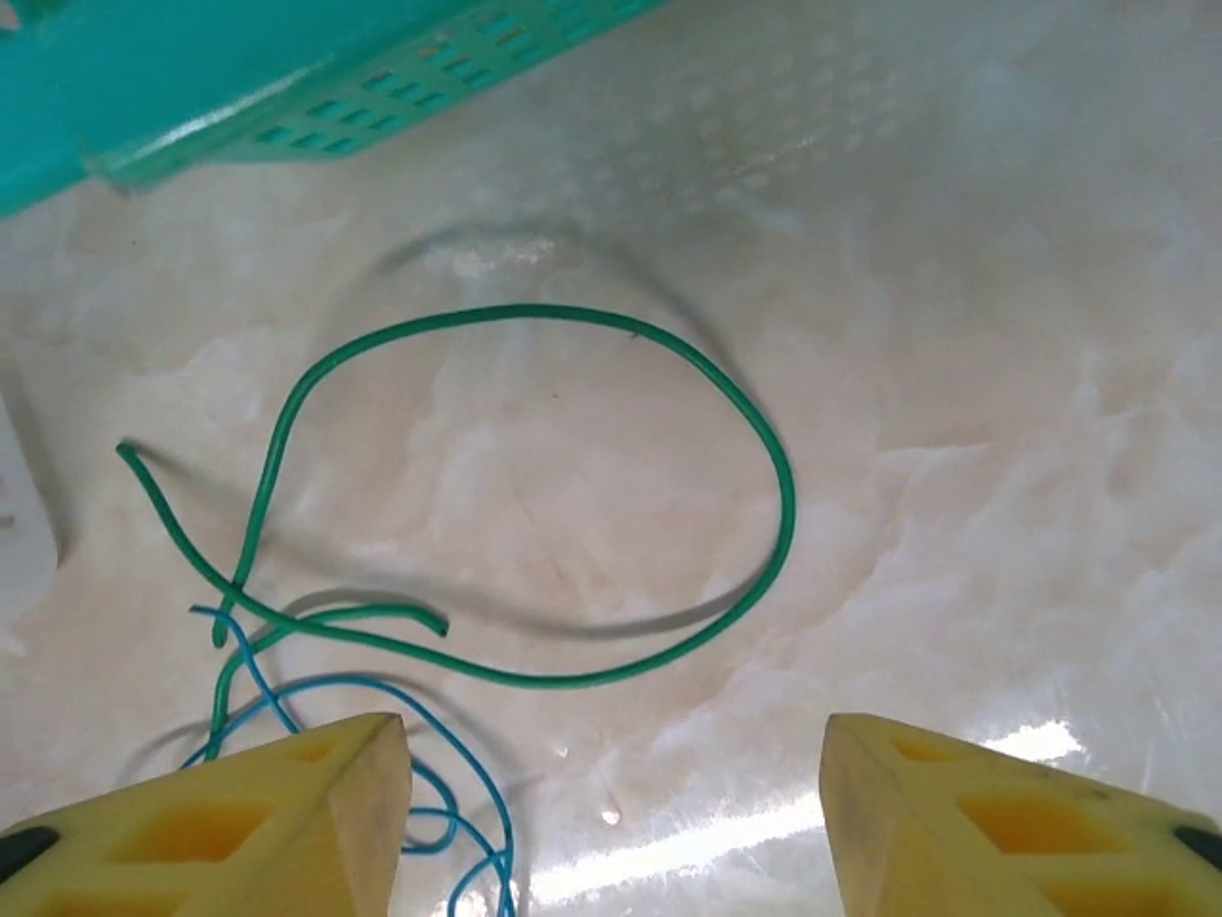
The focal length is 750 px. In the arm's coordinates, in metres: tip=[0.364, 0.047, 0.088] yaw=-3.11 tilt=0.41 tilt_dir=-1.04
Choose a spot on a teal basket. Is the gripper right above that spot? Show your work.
Teal basket: pixel (125, 94)
Where the gripper would land: (684, 589)
Gap right in the image ≈ -0.040 m
Gap up in the image ≈ 0.071 m
Image right, in the arm's axes = (cos(yaw), sin(yaw)) = (cos(-3.11), sin(-3.11)) = (-1.000, -0.032)
Image up, in the arm's axes = (-sin(yaw), cos(yaw)) = (0.032, -1.000)
Move = gap right * image right + gap up * image up = -0.040 * (-1.000, -0.032) + 0.071 * (0.032, -1.000) = (0.042, -0.070) m
Target = tip + move = (0.364, 0.047) + (0.042, -0.070) = (0.406, -0.023) m
Distance to move = sqrt(0.042^2 + (-0.070)^2) = 0.082 m
Lined up (within 0.02 m)? 0.082 >= 0.02, so no
